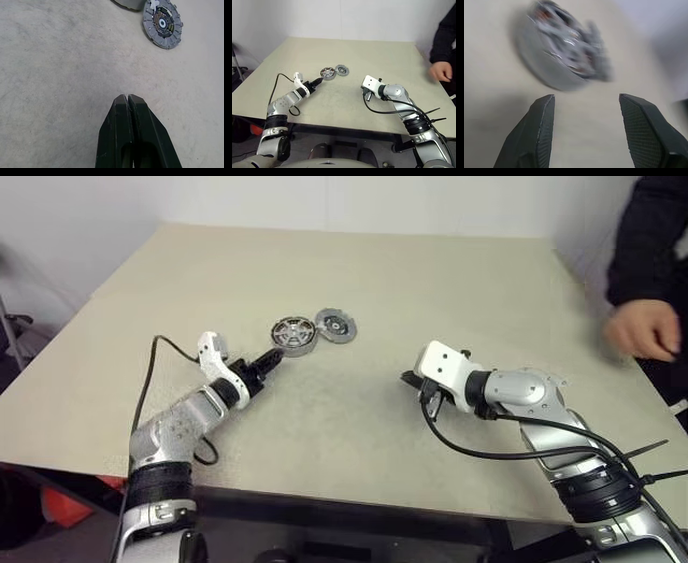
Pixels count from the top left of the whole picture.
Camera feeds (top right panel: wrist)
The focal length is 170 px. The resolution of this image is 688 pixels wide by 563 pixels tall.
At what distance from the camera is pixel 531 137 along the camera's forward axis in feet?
0.205

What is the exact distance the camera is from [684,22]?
0.927 m

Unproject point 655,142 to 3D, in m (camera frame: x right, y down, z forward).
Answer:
(0.029, 0.022, 0.064)

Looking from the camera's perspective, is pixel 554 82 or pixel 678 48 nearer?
pixel 554 82

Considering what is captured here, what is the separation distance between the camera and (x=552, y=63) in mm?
150

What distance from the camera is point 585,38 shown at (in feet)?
0.700

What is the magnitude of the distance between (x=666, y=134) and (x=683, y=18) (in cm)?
107.2

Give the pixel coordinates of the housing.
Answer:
[556, 49]

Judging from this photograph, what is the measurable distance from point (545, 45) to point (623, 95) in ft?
0.268

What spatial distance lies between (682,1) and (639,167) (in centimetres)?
105.8

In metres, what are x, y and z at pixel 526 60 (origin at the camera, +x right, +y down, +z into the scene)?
(-0.046, -0.022, 0.159)

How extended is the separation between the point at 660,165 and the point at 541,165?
0.043 metres

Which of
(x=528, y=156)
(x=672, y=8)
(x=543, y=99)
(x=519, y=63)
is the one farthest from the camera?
(x=672, y=8)

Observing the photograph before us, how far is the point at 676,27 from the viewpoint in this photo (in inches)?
36.88

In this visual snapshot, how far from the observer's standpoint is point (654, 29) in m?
0.941

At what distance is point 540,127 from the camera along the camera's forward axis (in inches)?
2.66

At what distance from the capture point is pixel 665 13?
35.78 inches

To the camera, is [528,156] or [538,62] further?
[538,62]
